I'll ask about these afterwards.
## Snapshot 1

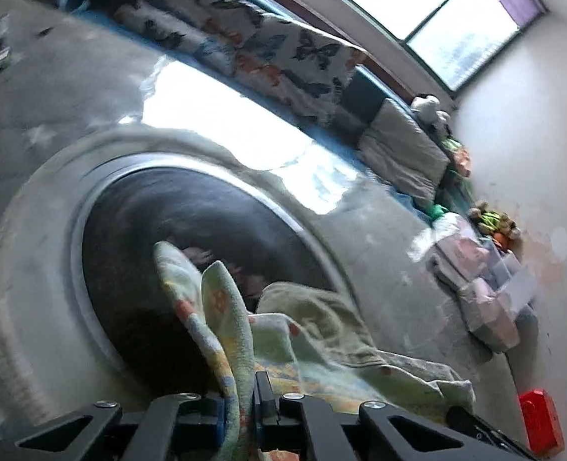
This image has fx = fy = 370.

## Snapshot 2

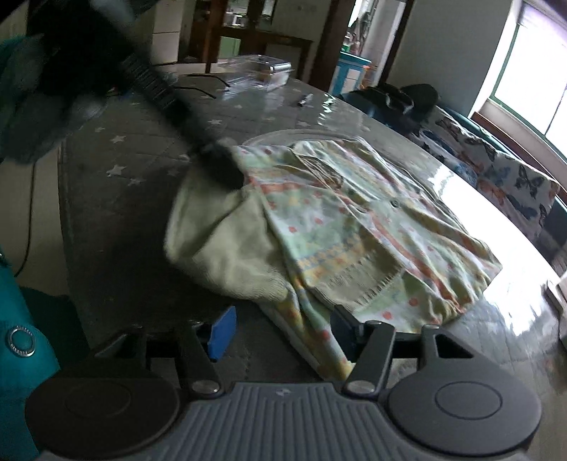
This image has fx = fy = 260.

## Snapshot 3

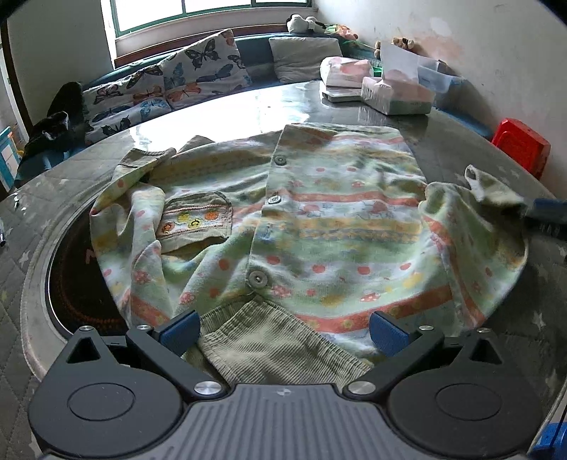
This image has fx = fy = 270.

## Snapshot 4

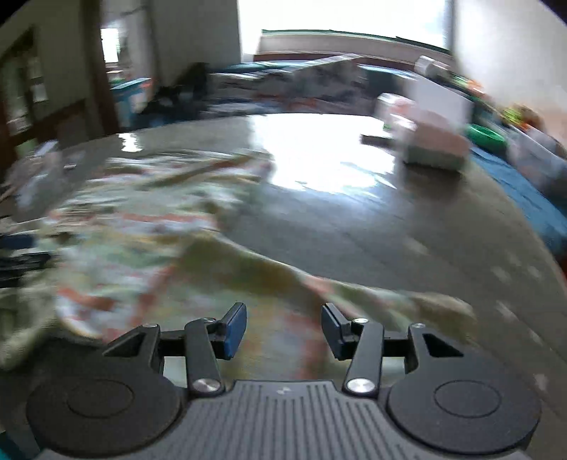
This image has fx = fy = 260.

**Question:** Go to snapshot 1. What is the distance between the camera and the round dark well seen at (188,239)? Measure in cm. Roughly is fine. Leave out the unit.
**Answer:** 27

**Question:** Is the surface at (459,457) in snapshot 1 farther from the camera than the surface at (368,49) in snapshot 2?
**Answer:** no

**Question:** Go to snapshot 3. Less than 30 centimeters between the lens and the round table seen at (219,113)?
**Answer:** no

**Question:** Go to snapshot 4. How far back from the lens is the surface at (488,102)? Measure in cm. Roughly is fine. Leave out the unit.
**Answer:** 149

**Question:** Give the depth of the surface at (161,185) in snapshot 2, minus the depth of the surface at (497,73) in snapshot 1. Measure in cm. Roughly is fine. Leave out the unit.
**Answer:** -233

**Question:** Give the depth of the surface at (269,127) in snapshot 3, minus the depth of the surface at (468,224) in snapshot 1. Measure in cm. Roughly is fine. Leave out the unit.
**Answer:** -35

